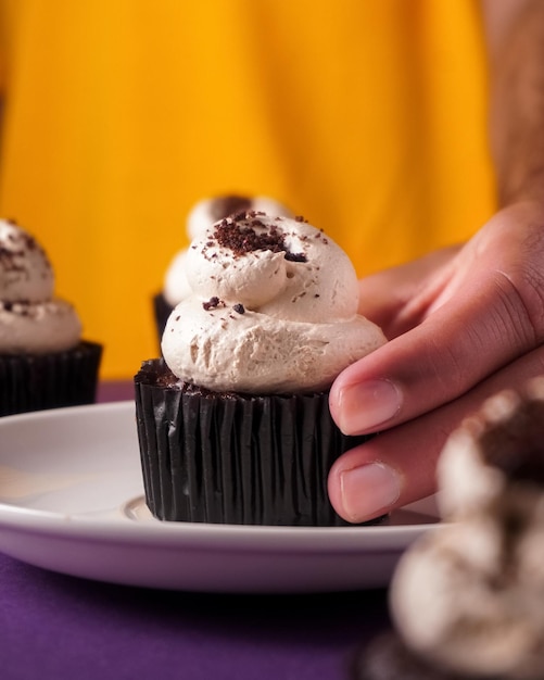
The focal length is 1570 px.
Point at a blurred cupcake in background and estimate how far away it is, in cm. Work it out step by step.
Position in the image: (197, 230)
Edges: (153, 307), (257, 196)
Apparent size = √((257 - 153)² + (307 - 196)²) = 152 px
Actual size ≈ 6.0 cm
Depth = focal length · actual size / apparent size = 1570 · 6.0 / 152 = 62.0 cm
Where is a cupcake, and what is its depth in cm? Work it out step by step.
Position in the image: (252, 376)
Edges: (217, 521), (289, 219)
Apparent size = √((289 - 217)² + (521 - 219)²) = 310 px
Actual size ≈ 7.9 cm
Depth = focal length · actual size / apparent size = 1570 · 7.9 / 310 = 40.0 cm
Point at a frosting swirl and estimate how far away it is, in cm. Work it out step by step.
Position in the image: (266, 309)
Edges: (168, 319), (357, 300)
Apparent size = √((357 - 168)² + (319 - 300)²) = 190 px
Actual size ≈ 4.8 cm
Depth = focal length · actual size / apparent size = 1570 · 4.8 / 190 = 39.7 cm
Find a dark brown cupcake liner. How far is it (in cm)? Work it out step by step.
Position in the image: (235, 453)
Edges: (139, 429), (326, 475)
Apparent size = √((326 - 139)² + (475 - 429)²) = 193 px
Actual size ≈ 4.9 cm
Depth = focal length · actual size / apparent size = 1570 · 4.9 / 193 = 39.9 cm
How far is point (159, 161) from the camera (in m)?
0.834
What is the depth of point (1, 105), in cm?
84.0
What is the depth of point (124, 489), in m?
0.435
